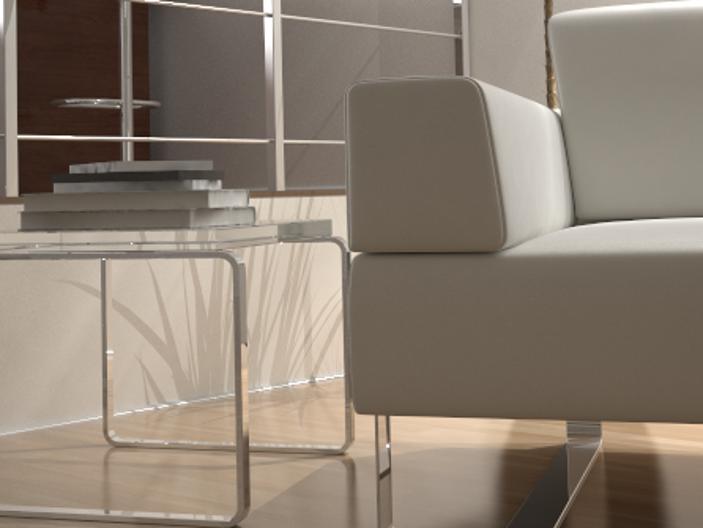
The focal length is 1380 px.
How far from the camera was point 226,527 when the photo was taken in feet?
6.23

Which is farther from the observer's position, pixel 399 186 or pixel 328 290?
pixel 328 290

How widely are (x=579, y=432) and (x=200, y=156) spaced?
2.36 meters

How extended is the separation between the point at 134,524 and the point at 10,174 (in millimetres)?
978

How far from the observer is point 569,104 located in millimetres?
2158

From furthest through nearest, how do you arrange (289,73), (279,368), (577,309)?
(289,73) > (279,368) > (577,309)

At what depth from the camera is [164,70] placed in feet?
15.2

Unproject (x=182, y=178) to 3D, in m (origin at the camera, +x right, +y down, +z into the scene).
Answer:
(-0.25, -0.12, 2.00)

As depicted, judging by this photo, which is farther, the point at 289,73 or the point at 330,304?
the point at 289,73

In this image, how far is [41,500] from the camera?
6.85 ft

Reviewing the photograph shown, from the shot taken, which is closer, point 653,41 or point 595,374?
point 595,374

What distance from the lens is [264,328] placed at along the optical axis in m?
3.19

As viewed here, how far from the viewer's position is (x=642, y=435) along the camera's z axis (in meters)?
2.52

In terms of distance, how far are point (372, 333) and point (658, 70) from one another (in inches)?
30.8

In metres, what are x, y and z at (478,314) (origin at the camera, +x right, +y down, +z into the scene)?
(0.14, 0.06, 1.58)

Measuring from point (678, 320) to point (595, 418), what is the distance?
143 millimetres

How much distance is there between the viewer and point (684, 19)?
2.15m

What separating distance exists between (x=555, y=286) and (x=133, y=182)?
2.42 feet

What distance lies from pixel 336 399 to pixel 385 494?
4.03 ft

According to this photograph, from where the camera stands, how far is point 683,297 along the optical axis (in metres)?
1.51

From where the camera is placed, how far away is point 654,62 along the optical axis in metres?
2.14

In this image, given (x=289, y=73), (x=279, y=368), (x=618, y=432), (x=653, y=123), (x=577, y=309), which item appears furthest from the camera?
(x=289, y=73)

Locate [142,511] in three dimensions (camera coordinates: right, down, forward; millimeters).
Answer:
(-297, 348, 2005)
